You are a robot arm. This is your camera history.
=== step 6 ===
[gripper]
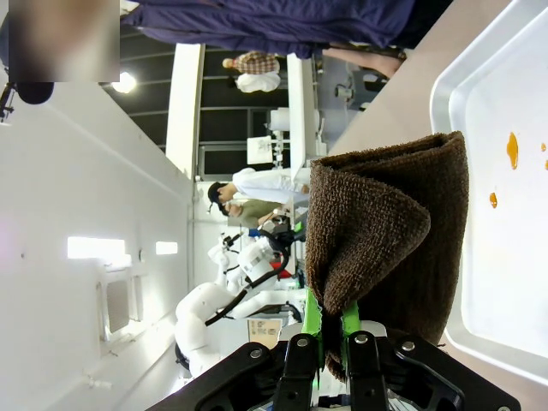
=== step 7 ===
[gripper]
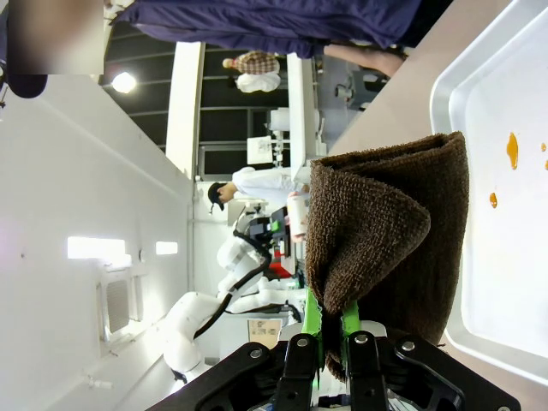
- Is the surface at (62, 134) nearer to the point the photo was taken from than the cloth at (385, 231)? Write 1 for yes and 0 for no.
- 0
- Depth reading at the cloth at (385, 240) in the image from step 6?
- 0.10 meters
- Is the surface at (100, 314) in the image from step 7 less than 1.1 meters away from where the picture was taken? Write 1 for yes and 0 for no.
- 0
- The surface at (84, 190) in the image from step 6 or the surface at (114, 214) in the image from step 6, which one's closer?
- the surface at (84, 190) in the image from step 6
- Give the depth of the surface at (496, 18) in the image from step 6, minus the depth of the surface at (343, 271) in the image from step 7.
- 0.10 meters
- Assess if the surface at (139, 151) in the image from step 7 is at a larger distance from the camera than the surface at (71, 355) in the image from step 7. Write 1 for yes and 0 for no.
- 1
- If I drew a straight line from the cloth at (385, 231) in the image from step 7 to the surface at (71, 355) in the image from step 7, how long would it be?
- 2.44 meters
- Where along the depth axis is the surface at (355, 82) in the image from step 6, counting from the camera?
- 2.10 meters
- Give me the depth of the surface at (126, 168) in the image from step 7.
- 3.05 meters
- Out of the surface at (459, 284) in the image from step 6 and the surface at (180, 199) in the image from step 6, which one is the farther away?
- the surface at (180, 199) in the image from step 6
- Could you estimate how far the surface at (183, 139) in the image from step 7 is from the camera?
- 5.36 meters
